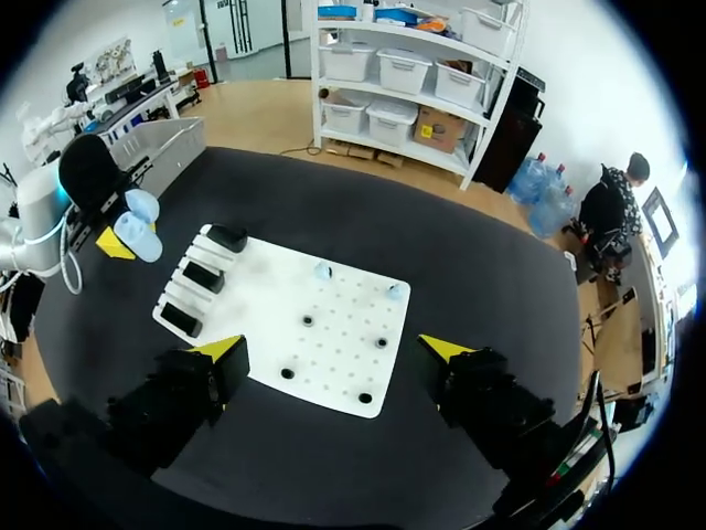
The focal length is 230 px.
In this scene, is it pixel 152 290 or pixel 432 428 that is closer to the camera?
pixel 432 428

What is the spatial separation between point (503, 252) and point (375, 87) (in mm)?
1280

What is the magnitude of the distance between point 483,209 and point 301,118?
70.82 inches

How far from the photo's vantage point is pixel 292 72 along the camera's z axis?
8.702 feet

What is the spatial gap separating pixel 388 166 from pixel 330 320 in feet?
5.123

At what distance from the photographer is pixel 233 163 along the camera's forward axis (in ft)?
1.291

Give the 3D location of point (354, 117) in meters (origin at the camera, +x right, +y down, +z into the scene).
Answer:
(0.104, -0.942, 1.371)

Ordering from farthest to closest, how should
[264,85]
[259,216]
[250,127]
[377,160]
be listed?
[264,85]
[250,127]
[377,160]
[259,216]

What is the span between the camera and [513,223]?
53.17 inches

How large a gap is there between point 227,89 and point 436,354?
4.143m

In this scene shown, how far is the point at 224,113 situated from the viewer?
2154 millimetres

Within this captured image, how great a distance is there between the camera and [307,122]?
1.915m

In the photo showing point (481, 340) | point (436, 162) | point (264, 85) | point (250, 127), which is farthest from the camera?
point (264, 85)

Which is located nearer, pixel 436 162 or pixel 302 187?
pixel 302 187

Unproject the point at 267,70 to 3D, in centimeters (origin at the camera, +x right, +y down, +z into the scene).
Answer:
(-112.8, -295.2, 266.5)

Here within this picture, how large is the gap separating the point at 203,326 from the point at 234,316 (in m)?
0.042

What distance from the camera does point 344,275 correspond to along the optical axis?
0.889ft

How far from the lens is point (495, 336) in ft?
0.783

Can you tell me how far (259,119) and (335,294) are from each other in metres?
2.388

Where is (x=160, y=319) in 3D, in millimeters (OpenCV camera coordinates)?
(-229, 80, 227)

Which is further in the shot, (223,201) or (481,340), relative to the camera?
(223,201)

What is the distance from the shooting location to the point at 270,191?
35.2cm

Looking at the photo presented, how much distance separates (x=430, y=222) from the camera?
329 millimetres
